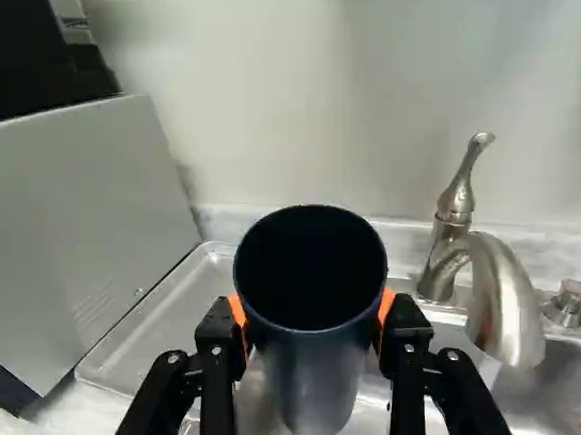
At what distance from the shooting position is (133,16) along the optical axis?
1.523 ft

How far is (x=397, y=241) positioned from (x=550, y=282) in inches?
10.83

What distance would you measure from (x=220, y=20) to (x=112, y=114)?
216 mm

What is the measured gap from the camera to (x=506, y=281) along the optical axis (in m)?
0.179

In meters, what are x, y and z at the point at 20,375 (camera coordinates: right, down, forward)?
(-0.304, 0.178, 0.289)

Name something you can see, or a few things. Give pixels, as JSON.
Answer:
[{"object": "dark cup", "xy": [320, 373]}]

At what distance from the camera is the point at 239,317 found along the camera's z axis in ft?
0.424

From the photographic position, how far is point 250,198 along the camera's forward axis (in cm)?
57.1

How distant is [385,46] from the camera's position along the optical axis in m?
0.368

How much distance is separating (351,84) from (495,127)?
22.5cm

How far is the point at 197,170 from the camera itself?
578 millimetres

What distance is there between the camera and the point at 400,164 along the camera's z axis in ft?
1.427

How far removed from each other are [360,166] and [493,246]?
0.281 m

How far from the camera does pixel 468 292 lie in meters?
0.409

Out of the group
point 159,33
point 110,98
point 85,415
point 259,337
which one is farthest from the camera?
point 159,33

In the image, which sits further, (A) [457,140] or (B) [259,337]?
(A) [457,140]

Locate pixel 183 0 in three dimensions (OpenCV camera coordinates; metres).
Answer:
(-0.163, -0.333, 0.428)
